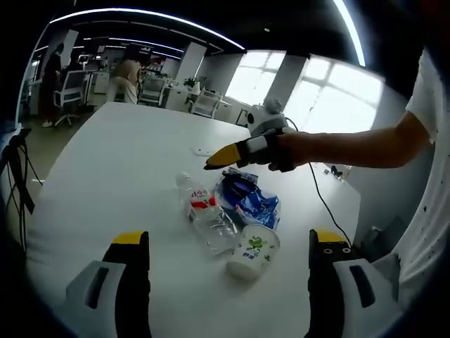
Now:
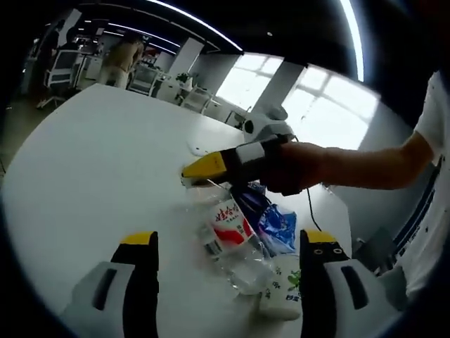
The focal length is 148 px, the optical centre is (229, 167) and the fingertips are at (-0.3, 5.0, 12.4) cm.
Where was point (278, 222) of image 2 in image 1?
[259, 204]
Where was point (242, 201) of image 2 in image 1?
[232, 188]
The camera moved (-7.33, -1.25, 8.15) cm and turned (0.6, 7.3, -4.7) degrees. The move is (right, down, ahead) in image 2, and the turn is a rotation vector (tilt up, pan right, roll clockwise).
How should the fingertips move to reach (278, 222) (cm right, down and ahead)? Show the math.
Same point in image 1: (259, 204)
Lens distortion: too large to triangulate
Estimated depth ≈ 25.4 cm
Right of the camera ≈ 9.4 cm
Down from the camera ≈ 10.4 cm
From the fingertips = (right, down, depth) - fingertips = (9.4, 10.4, 25.4) - (-0.3, 5.0, 12.4) = (9.7, 5.4, 13.0) cm
Would the fingertips close on that exact spot? no
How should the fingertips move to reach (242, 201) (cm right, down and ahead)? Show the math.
Same point in image 1: (232, 188)
Lens distortion: small
With the camera's turn undone = (232, 188) rotated by (-0.6, -7.3, 4.7) degrees = (211, 189)
Shift in x = 211 - 242 = -31 px
Pixels from centre = 211 - 229 = -18 px
Depth = (focal length · move right - pixels from centre · move ahead) / shift = (148 · (-7.33) - (-18) · 8.15) / (-31) = (-1084.84 - (-146.7)) / (-31) = -938.14 / (-31) = 30.3 cm
Right of the camera ≈ 2.9 cm
Down from the camera ≈ 7.1 cm
From the fingertips = (right, down, depth) - fingertips = (2.9, 7.1, 30.3) - (-0.3, 5.0, 12.4) = (3.2, 2.1, 17.9) cm
Would the fingertips close on that exact spot? no
